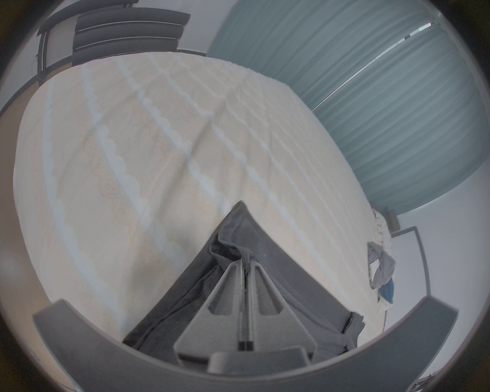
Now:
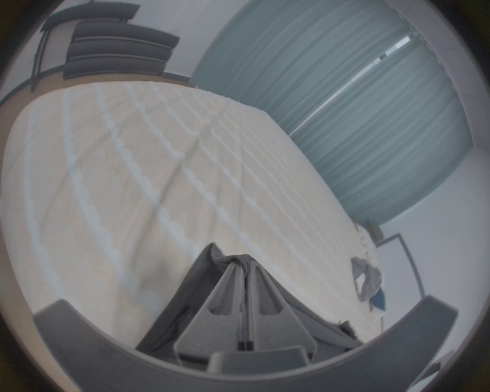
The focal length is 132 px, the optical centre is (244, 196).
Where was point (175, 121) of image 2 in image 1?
[200, 85]
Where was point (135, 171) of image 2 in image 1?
[163, 126]
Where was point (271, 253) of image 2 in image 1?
[298, 219]
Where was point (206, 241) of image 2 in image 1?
[235, 197]
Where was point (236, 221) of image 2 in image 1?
[265, 181]
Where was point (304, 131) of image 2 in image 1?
[327, 107]
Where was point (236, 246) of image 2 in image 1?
[265, 206]
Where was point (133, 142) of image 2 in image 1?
[160, 101]
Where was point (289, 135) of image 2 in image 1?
[312, 110]
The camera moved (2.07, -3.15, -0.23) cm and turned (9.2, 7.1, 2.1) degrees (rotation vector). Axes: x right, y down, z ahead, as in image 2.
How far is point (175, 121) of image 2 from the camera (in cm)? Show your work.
In image 1: (200, 85)
Lens distortion: too large to triangulate
Estimated depth ≈ 25.3 cm
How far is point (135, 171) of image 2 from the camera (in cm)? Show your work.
In image 1: (163, 126)
Lens distortion: too large to triangulate
Estimated depth ≈ 14.8 cm
